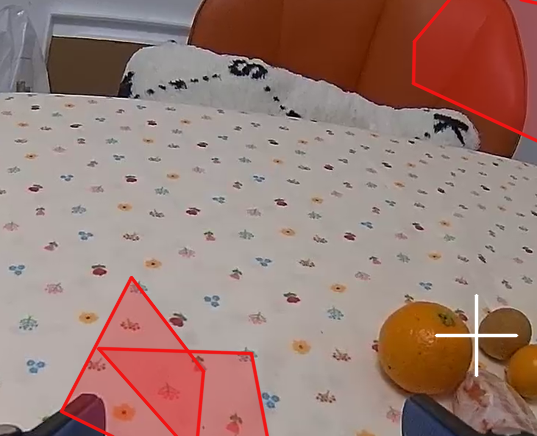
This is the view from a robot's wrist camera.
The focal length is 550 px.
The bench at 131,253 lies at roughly 10.1 inches from the camera.
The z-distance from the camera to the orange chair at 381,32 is 30.5 inches.
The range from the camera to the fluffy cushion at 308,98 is 27.6 inches.
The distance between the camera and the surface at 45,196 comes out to 11.1 inches.
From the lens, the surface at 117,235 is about 10.5 inches away.
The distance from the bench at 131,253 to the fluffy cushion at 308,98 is 19.3 inches.
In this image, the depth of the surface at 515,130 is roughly 26.6 inches.
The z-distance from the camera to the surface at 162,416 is 7.1 inches.
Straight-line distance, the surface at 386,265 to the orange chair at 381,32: 22.8 inches.
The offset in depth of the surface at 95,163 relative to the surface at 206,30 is -16.2 inches.
